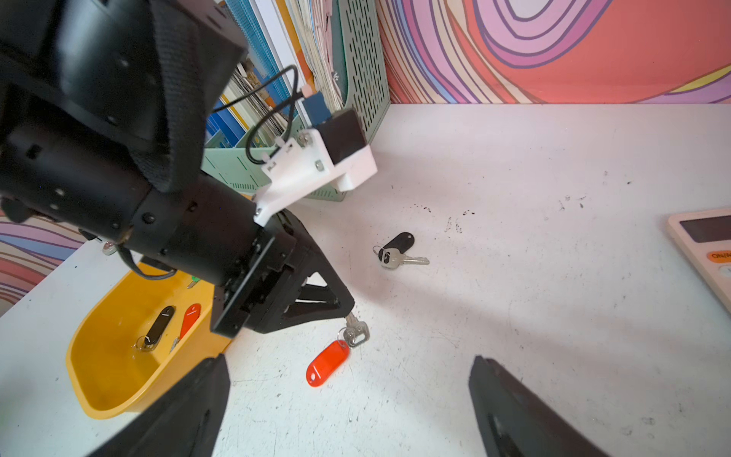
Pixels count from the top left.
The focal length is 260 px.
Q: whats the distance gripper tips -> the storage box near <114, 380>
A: 34 cm
